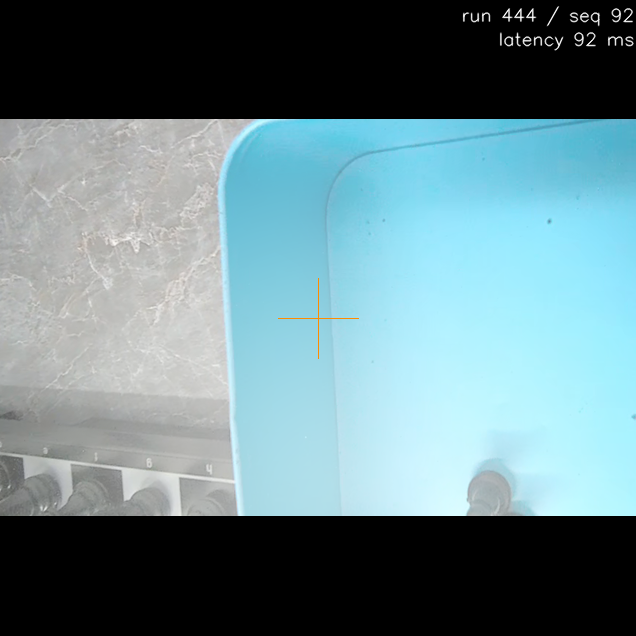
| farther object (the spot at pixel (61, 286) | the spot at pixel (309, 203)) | spot at pixel (61, 286) |
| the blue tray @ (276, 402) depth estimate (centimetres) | 16.9 |
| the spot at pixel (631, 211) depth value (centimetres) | 13.7 |
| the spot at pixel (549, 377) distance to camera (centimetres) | 15.6 |
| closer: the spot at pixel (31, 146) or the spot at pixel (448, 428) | spot at pixel (448, 428) |
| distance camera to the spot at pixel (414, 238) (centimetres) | 17.9 |
